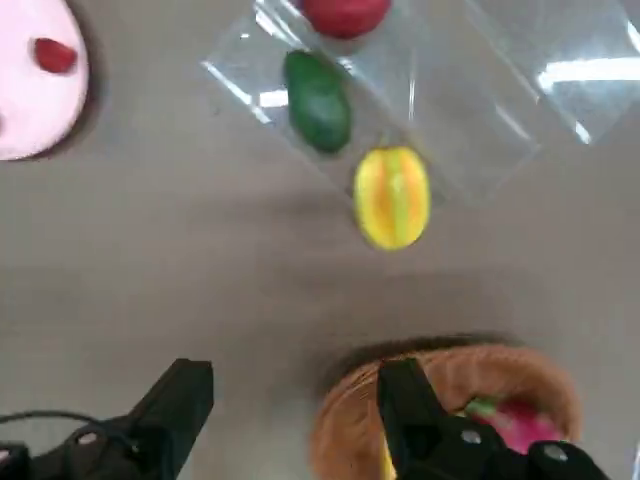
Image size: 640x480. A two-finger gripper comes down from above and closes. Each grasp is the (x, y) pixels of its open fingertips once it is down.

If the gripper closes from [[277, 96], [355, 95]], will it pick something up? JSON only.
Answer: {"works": true}

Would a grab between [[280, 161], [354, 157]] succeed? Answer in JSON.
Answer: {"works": false, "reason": "slips"}

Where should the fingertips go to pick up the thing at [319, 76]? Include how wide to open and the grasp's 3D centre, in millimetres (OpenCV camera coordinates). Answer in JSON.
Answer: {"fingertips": [[277, 109], [357, 96]], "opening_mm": 78, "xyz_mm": [-5, -135, 370]}

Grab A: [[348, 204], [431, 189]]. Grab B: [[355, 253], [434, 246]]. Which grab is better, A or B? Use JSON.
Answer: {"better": "A", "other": "slips"}

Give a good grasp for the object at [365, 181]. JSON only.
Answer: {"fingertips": [[345, 200], [433, 193]]}

